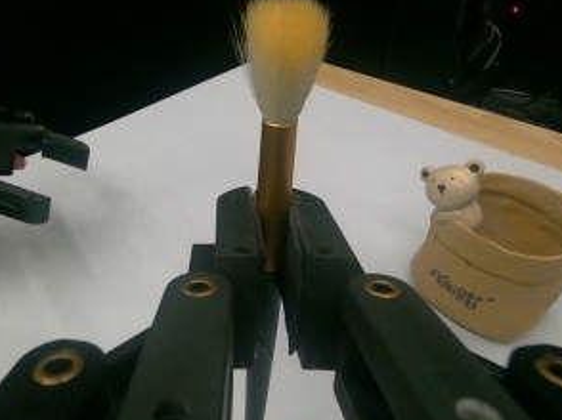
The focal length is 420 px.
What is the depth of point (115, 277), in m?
0.346
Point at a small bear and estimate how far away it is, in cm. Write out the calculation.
Pixel: (452, 180)
Edge pixels: (453, 165), (453, 220)
Span in pixels = 220 − 165 = 55 px
Actual span ≈ 3.1 cm
Depth = focal length × actual span / span in pixels = 420 × 3.1 / 55 = 23.7 cm
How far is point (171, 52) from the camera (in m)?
1.043
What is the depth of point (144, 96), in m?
1.037
